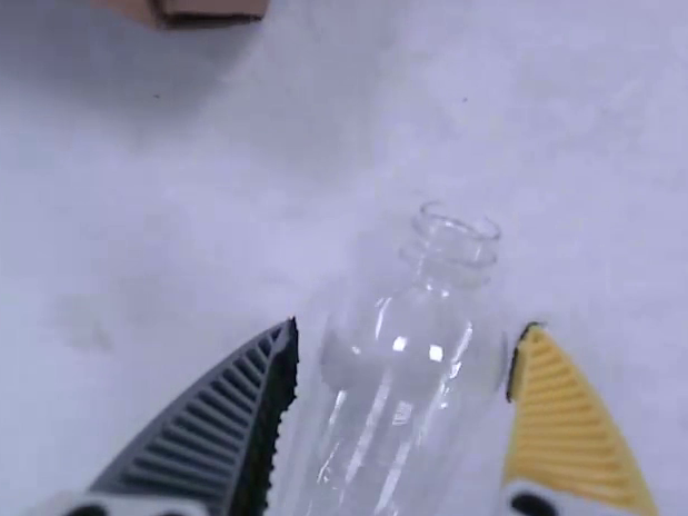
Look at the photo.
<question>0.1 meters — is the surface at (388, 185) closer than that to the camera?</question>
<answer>no</answer>
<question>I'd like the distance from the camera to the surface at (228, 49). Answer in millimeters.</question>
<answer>~128 millimeters</answer>
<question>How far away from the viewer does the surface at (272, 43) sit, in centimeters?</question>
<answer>~12.7 centimeters</answer>
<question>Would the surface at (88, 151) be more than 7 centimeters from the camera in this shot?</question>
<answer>yes</answer>
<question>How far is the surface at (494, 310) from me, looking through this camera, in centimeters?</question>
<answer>~14.8 centimeters</answer>
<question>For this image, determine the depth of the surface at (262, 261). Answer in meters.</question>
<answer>~0.151 meters</answer>
